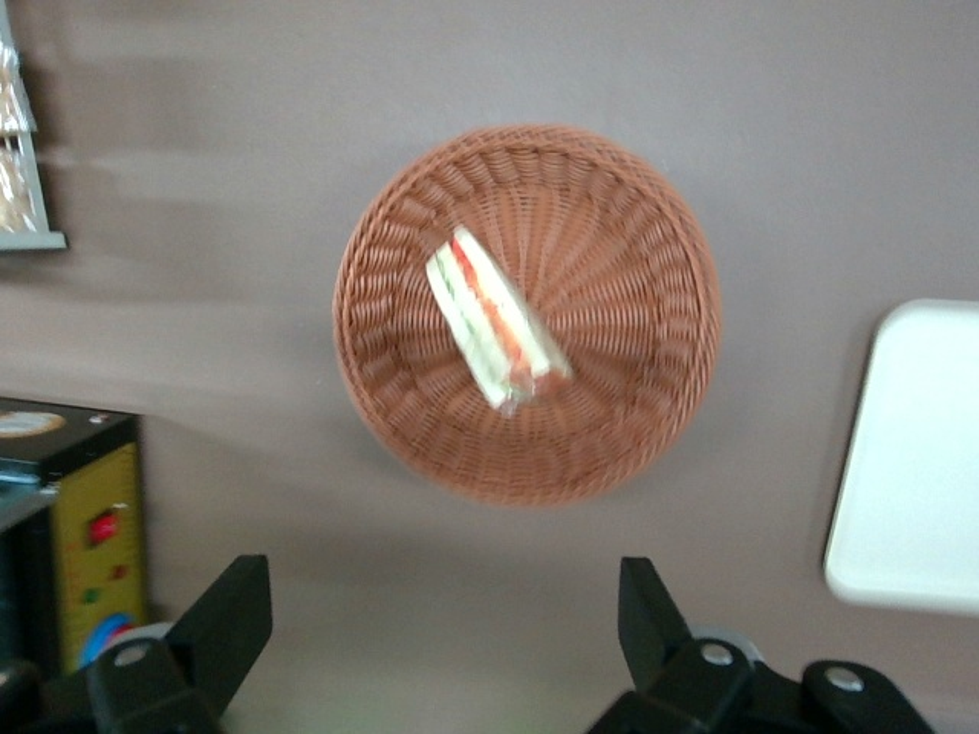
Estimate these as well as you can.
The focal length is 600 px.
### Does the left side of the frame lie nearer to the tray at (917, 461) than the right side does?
no

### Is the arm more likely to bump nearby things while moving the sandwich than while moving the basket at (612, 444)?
no

